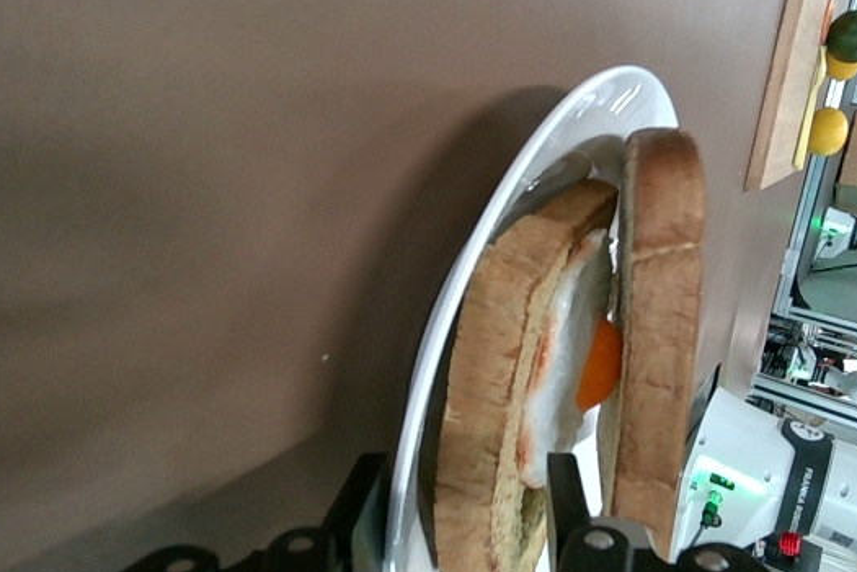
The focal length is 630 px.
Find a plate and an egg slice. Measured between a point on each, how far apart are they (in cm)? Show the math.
Plate: at (577, 144), depth ~ 21.1 cm
Egg slice: at (552, 417), depth ~ 19.2 cm
Offset in the image plane ~ 8.7 cm
Depth offset = 21.1 - 19.2 = 1.9 cm
Straight-line distance = sqrt(offset in the image plane**2 + depth offset**2) = sqrt(8.7**2 + 1.9**2) = 8.9 cm
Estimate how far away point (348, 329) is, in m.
0.159
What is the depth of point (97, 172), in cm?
9.8
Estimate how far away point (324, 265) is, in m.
0.147
